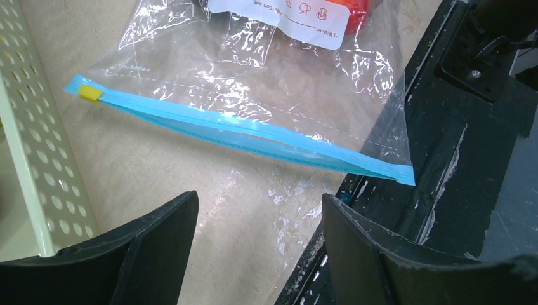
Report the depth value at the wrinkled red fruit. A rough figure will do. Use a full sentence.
The camera is separated from the wrinkled red fruit by 241 mm.
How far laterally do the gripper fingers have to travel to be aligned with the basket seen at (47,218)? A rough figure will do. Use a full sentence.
To line the gripper up with the basket, it needs to move 97 mm left.
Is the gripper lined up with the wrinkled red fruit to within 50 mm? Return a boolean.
false
